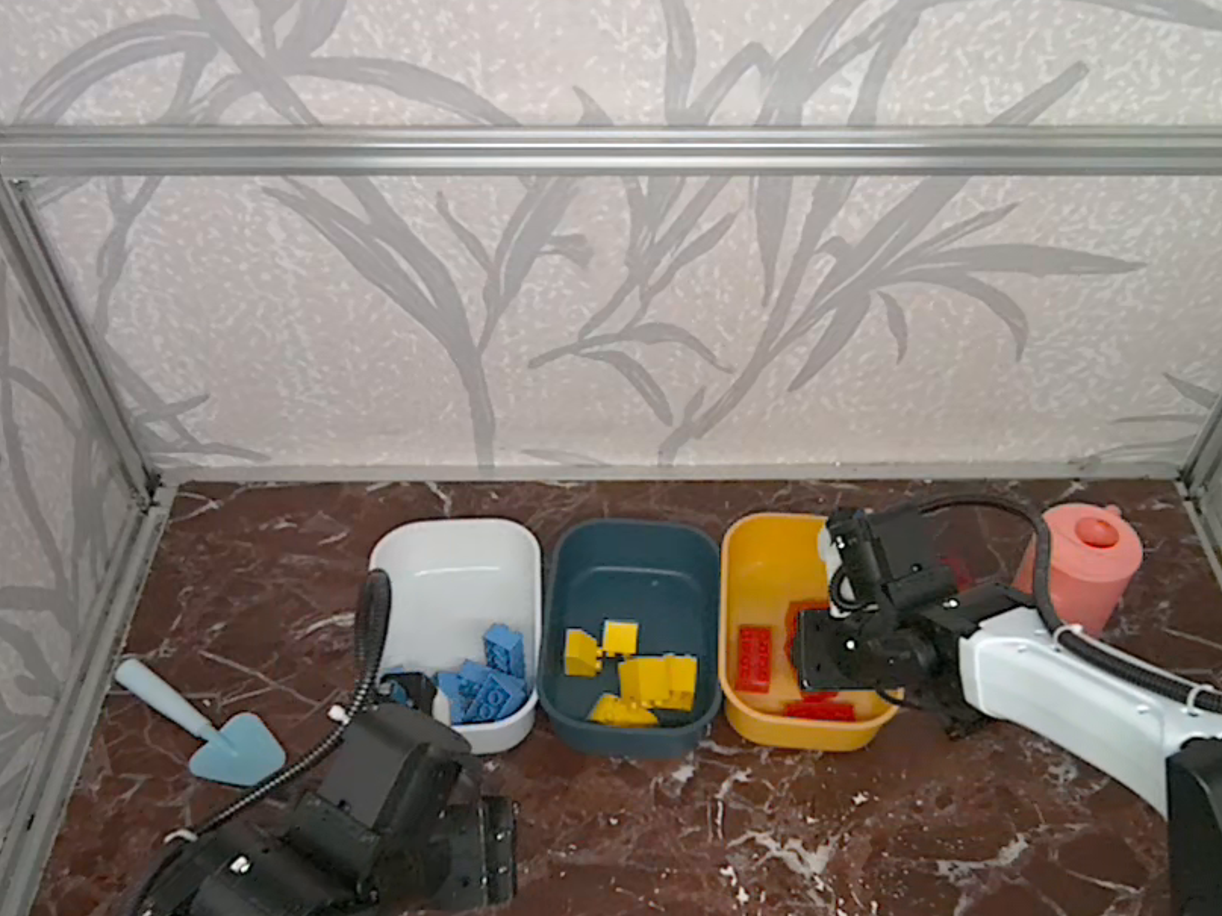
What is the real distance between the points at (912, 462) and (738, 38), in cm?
54.4
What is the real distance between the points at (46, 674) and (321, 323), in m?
0.439
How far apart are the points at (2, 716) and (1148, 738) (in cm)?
95.2
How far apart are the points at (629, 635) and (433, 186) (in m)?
0.449
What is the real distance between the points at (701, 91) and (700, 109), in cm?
1.5
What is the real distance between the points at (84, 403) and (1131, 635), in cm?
107.4
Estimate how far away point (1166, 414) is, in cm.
121.6
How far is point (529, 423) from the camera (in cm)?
122.6
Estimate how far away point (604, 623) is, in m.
1.068
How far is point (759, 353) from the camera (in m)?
1.160
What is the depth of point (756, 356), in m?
1.162
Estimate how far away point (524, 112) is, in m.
0.958
